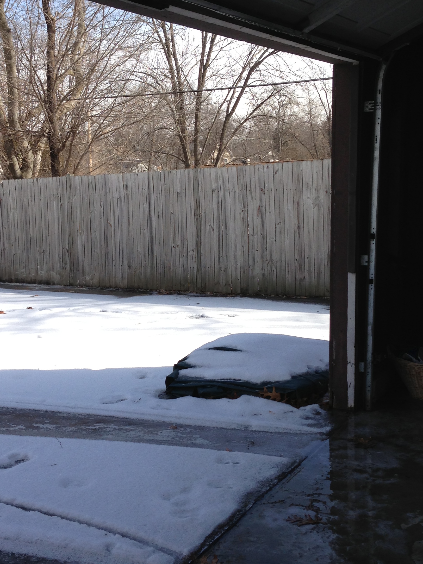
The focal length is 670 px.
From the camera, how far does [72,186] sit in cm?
1148

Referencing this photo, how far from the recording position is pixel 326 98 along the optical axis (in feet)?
61.6

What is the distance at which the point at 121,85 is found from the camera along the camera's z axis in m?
15.8

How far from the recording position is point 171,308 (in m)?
9.07

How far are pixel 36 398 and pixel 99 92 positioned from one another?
466 inches

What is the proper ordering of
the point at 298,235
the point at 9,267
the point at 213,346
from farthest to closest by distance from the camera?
the point at 9,267 → the point at 298,235 → the point at 213,346

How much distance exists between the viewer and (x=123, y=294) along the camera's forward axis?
1069 centimetres

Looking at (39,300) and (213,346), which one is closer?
(213,346)

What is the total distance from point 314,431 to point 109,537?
5.79 feet

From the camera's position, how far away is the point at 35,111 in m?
14.9

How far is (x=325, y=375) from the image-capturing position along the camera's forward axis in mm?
5034

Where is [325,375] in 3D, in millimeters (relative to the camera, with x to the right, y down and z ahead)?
(852, 697, 5034)

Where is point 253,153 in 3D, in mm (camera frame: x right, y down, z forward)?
(1173, -3656, 19144)

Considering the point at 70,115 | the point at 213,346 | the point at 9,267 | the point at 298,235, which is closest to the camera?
the point at 213,346

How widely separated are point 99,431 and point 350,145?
2.45 m

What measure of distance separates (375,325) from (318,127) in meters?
16.1

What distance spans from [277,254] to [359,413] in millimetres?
5359

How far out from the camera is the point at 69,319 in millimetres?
8208

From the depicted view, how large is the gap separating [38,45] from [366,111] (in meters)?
12.4

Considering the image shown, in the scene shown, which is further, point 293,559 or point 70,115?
point 70,115

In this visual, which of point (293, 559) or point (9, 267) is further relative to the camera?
point (9, 267)

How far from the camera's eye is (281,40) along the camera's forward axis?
3632mm

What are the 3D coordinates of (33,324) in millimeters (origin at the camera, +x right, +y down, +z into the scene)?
(-2124, 501, 7882)
